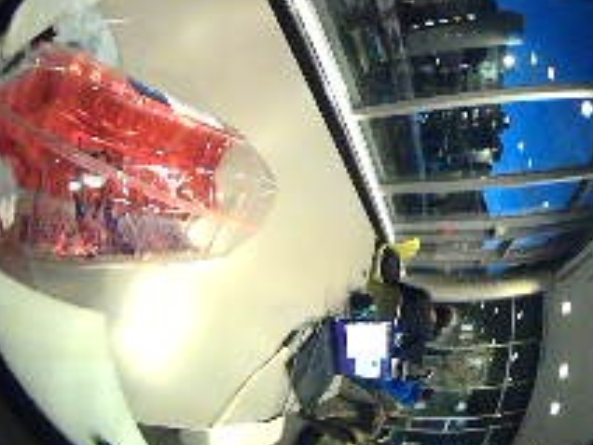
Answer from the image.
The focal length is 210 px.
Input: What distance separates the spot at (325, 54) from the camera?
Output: 1.40 m
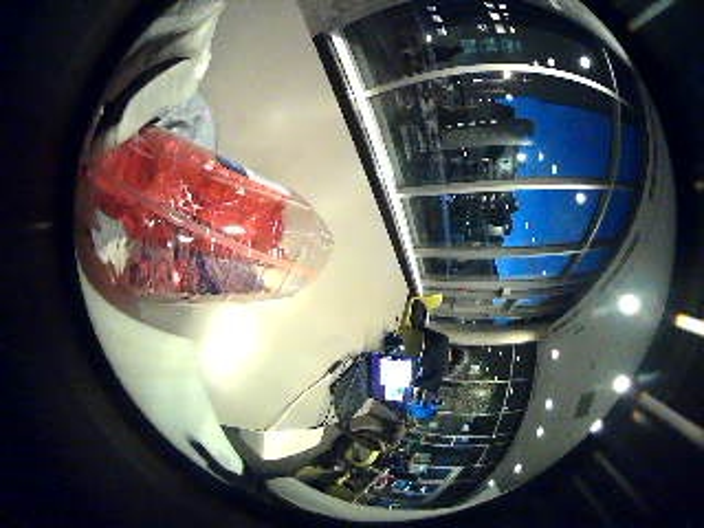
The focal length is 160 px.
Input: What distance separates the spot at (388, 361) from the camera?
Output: 0.61 m
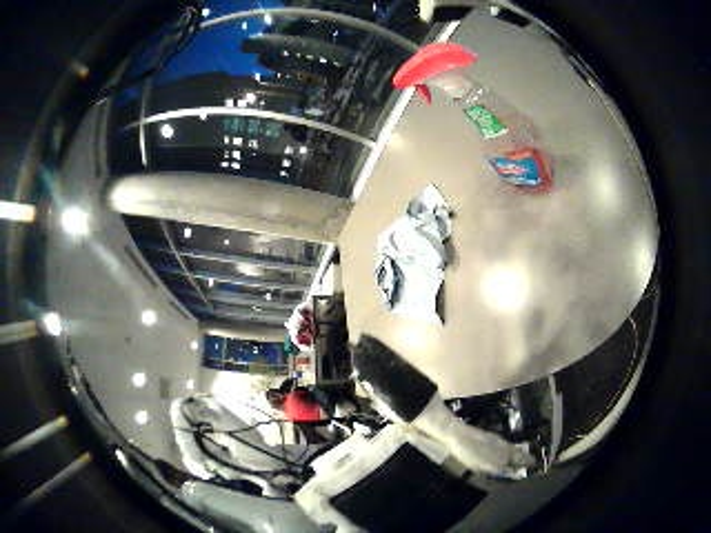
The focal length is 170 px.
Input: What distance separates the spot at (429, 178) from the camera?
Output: 0.45 m
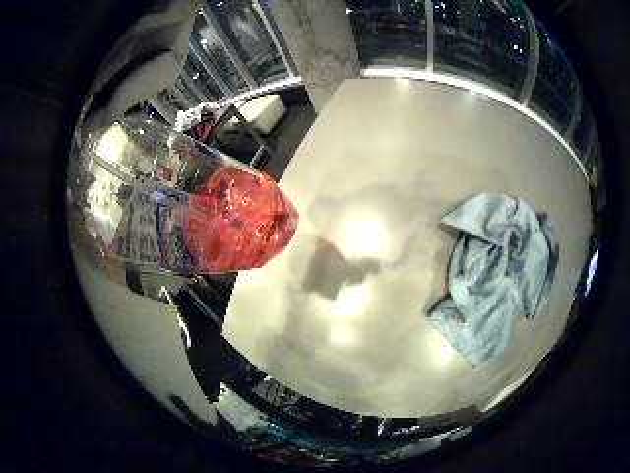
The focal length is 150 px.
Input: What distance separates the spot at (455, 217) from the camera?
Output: 0.20 m
